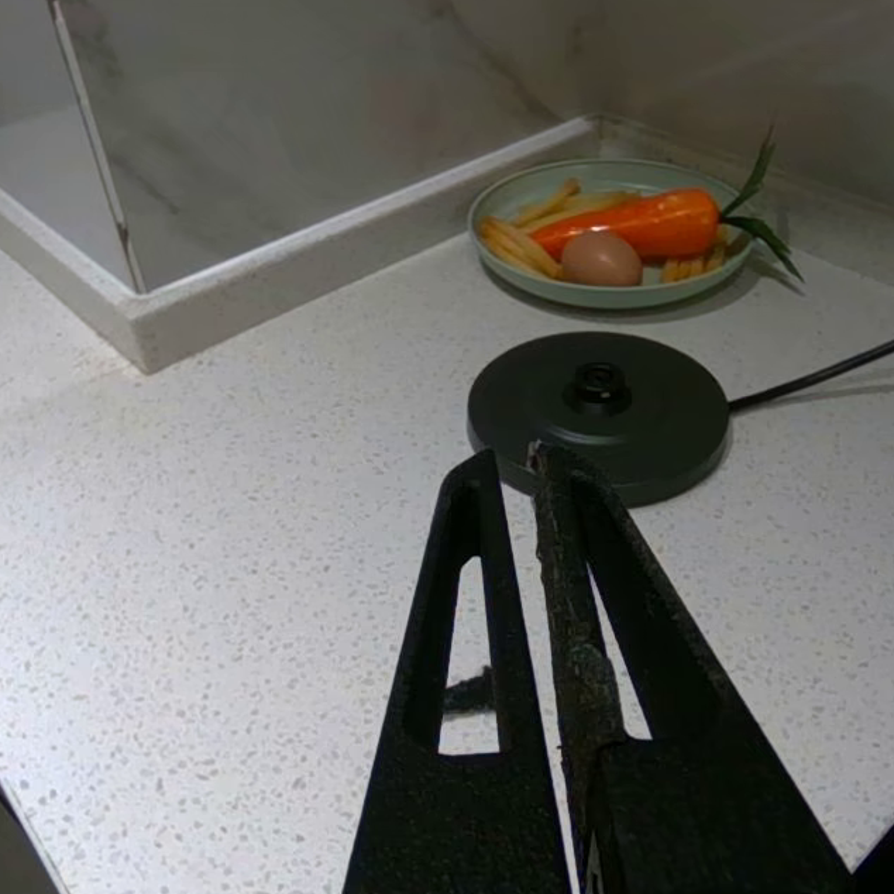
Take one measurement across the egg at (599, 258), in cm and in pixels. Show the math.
Real span ≈ 4.7 cm
Edges: (563, 258), (639, 258)
Apparent span = 639 − 563 = 76 px
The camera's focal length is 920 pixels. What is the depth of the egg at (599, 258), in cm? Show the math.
Distance = focal length × real span ÷ apparent span = 920 × 4.7 ÷ 76 = 56.9 cm
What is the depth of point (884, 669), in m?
0.373
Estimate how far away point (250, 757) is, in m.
0.361
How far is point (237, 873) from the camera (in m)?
0.328
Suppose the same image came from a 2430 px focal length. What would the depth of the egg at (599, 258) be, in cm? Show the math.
Distance = focal length × real span ÷ apparent span = 2430 × 4.7 ÷ 76 = 150.3 cm
